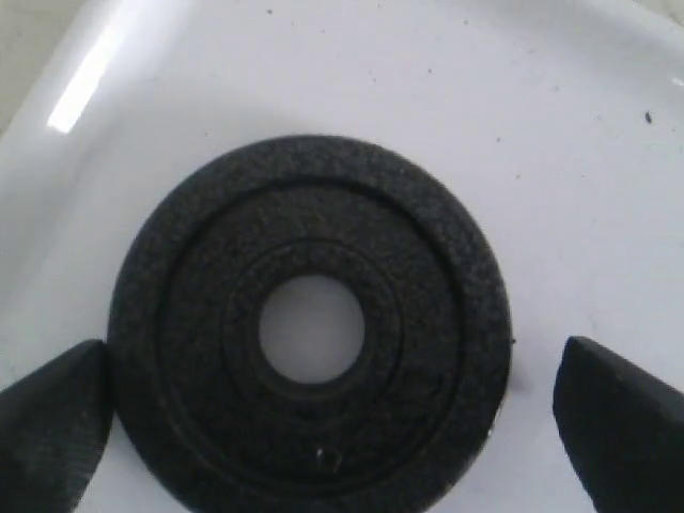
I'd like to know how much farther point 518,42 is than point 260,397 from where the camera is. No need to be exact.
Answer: Roughly 0.03 meters
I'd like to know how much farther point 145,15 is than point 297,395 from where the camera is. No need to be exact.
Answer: Roughly 0.03 meters
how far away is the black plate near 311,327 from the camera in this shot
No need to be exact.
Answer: Roughly 0.13 meters
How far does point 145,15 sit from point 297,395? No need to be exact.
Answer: Roughly 0.11 meters
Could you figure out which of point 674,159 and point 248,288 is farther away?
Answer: Point 674,159
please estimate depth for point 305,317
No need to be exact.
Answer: Roughly 0.13 meters
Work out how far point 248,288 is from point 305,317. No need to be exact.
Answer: Roughly 0.02 meters
